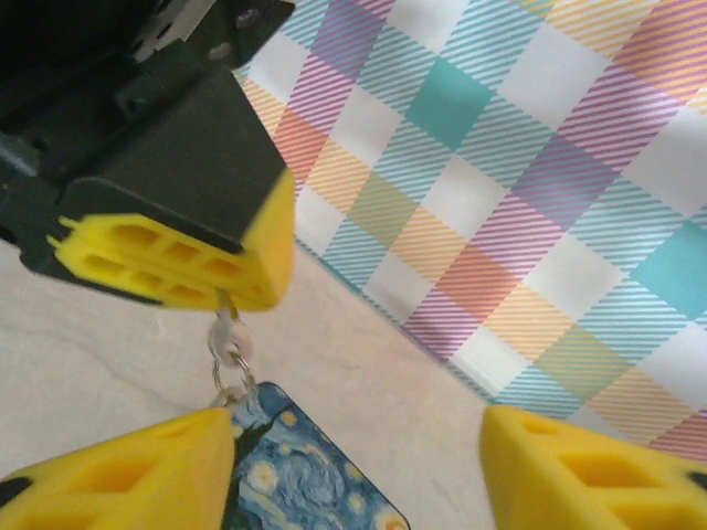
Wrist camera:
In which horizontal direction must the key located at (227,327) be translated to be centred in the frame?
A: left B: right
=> B
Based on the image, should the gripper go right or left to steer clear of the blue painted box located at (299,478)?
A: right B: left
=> A
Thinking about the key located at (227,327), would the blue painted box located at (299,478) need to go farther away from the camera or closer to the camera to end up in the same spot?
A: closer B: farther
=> A
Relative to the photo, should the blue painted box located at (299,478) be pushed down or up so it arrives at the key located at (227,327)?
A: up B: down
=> A
